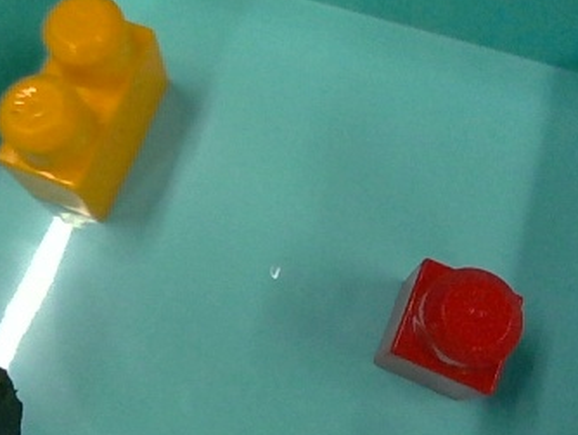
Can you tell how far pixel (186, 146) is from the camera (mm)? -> About 266 mm from the camera.
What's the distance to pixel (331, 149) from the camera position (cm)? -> Around 26.7 cm.
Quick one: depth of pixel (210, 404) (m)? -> The camera is 0.240 m from pixel (210, 404).
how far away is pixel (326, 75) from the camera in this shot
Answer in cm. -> Estimated at 27.4 cm.
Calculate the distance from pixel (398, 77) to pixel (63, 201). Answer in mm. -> It comes to 136 mm.
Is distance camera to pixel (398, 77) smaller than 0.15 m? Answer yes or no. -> No.
